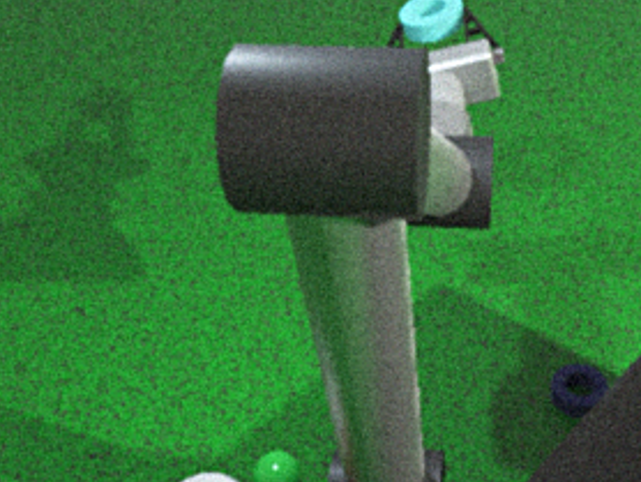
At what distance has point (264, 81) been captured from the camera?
339mm

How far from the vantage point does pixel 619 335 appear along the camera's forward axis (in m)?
0.94

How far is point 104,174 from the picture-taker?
129.8cm

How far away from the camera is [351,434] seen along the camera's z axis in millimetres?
517

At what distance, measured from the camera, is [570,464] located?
0.59 meters

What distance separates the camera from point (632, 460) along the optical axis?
2.342 ft
